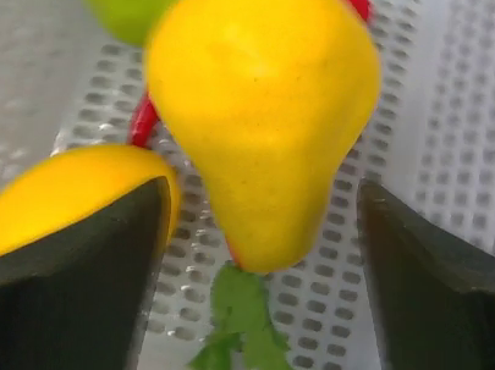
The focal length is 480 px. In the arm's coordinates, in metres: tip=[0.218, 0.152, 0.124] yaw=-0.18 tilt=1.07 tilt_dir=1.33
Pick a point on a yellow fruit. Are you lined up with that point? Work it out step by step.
Yellow fruit: at (80, 181)
Where the gripper would land if it went straight down: (249, 206)
Error right in the image: about -0.071 m
Error up in the image: about 0.007 m
Image right, in the arm's axes = (cos(yaw), sin(yaw)) = (cos(-0.18), sin(-0.18)) = (0.984, -0.179)
Image up, in the arm's axes = (-sin(yaw), cos(yaw)) = (0.179, 0.984)
Move = error right * image right + error up * image up = -0.071 * (0.984, -0.179) + 0.007 * (0.179, 0.984) = (-0.069, 0.020) m
Goal = tip + move = (0.218, 0.152) + (-0.069, 0.020) = (0.149, 0.172) m
Distance to move = sqrt((-0.069)^2 + 0.020^2) = 0.072 m
Lined up (within 0.02 m)? 0.072 >= 0.02, so no
